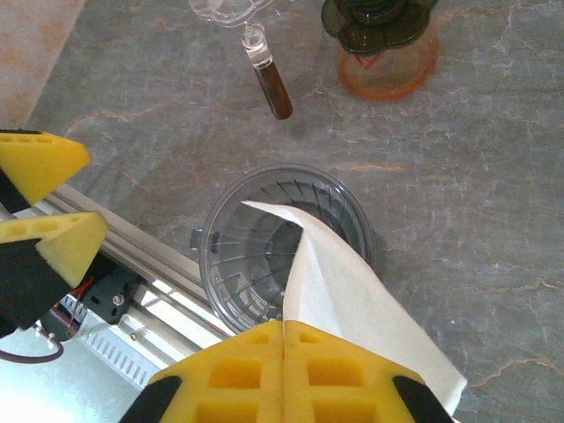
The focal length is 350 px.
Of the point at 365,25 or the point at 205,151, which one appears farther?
the point at 205,151

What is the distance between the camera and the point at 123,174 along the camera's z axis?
469 millimetres

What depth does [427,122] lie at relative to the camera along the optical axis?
0.349 meters

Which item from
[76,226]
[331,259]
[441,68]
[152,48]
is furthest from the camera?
[152,48]

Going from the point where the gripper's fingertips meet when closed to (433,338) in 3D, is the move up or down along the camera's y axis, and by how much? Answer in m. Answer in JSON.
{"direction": "down", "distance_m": 0.085}

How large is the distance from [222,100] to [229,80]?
0.091 feet

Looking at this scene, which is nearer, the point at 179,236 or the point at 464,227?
the point at 464,227

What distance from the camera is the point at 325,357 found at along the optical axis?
7.0cm

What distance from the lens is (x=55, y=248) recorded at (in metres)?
0.172

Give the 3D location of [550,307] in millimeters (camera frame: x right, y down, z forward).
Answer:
(226, 84, 291)

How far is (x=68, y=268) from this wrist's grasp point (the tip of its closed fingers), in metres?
0.145

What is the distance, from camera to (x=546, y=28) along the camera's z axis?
0.326 m

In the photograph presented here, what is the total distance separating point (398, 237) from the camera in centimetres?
34.0

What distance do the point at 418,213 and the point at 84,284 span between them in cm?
41.3

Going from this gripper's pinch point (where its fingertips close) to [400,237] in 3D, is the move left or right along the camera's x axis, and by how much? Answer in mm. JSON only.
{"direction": "right", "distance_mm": 113}

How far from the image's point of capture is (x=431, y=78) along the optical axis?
1.163 ft

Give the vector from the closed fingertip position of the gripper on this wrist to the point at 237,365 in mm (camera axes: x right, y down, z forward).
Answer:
(-10, -3, -23)

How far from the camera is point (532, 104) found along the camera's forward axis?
0.320 metres

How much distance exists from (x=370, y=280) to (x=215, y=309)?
100 millimetres

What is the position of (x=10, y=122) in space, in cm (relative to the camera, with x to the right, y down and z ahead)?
(-48.4, -15.2, 59.9)

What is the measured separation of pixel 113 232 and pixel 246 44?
30.5cm

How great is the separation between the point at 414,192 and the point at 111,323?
0.389 m

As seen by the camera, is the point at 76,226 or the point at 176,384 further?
the point at 76,226

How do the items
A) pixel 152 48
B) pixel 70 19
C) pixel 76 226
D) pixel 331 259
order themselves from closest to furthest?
1. pixel 331 259
2. pixel 76 226
3. pixel 152 48
4. pixel 70 19

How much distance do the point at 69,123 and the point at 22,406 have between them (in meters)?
0.403

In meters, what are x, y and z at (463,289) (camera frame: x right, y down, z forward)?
(0.163, 0.074, 0.315)

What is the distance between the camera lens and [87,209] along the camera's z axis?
482 millimetres
